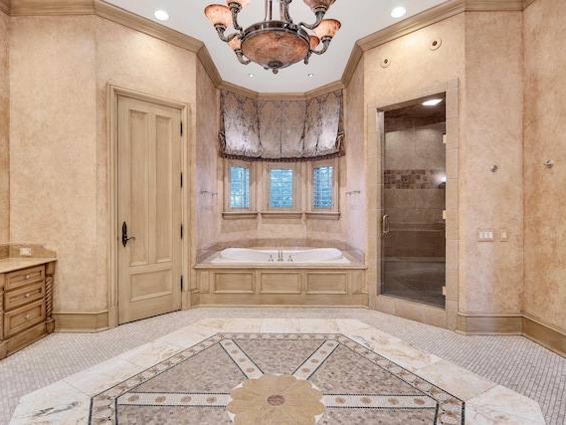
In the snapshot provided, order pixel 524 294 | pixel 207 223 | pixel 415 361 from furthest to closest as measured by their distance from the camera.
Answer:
pixel 207 223 > pixel 524 294 > pixel 415 361

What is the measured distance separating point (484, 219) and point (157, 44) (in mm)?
4050

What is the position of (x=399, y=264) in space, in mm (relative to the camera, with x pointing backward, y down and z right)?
(-4688, 780, 1756)

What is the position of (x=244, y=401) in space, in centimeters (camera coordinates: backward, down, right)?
(-203, 123, -25)

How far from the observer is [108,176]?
3315 mm

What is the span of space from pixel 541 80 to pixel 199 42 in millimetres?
3648

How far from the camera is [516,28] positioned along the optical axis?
307 cm

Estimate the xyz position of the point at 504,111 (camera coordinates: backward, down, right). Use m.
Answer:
(-3.08, -1.00, 2.21)

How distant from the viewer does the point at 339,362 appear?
8.35 ft

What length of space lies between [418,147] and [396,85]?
1857 millimetres

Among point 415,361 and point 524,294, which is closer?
point 415,361

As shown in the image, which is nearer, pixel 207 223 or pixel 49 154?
pixel 49 154

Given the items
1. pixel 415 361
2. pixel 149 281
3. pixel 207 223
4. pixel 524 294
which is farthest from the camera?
pixel 207 223

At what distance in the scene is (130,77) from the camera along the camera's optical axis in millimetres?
3457

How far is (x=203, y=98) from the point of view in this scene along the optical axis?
4298mm

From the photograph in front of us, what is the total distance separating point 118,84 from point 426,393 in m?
3.98

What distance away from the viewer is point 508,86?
3.08 m

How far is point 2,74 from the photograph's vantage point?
3.16 m

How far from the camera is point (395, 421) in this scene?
183cm

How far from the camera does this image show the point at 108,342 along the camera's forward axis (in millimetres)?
3005

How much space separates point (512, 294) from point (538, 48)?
93.2 inches

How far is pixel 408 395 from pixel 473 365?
83cm

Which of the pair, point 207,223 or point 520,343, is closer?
point 520,343
